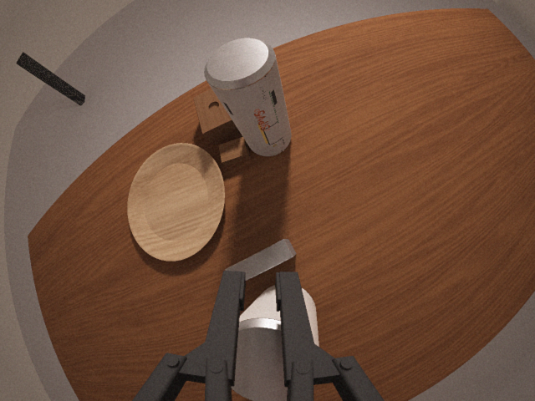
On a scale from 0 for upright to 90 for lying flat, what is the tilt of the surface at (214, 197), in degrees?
about 70°
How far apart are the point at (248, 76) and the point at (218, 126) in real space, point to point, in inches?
about 5 in
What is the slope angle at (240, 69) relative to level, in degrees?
about 0°
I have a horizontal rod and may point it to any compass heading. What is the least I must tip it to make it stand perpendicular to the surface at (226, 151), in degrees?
about 90°
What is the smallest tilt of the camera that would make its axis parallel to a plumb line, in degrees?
about 15°
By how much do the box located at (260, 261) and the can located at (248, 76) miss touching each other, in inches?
about 4 in
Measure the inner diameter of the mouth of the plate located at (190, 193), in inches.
about 6 in
